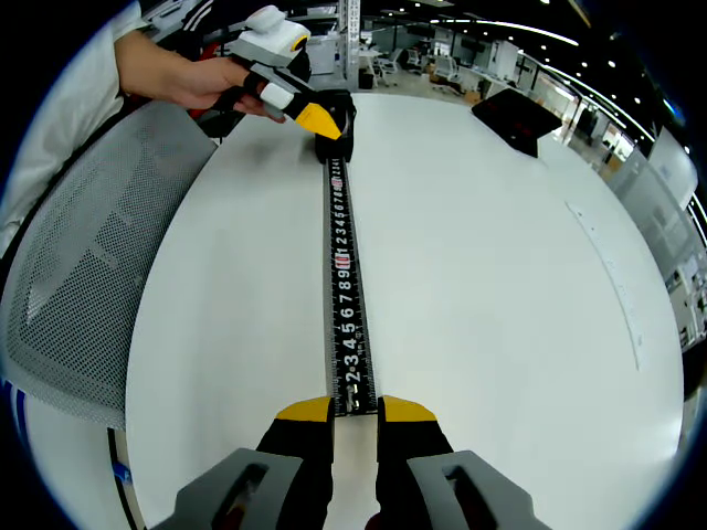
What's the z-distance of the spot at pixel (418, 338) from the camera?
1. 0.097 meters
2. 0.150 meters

2.

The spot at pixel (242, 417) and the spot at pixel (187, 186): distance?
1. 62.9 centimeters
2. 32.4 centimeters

2.

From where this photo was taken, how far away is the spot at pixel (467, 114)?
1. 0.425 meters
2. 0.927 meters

1.

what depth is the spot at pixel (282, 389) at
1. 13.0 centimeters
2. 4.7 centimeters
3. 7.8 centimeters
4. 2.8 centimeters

1.

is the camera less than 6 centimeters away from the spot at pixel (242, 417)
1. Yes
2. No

2.

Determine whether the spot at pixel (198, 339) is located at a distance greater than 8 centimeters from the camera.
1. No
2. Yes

2.

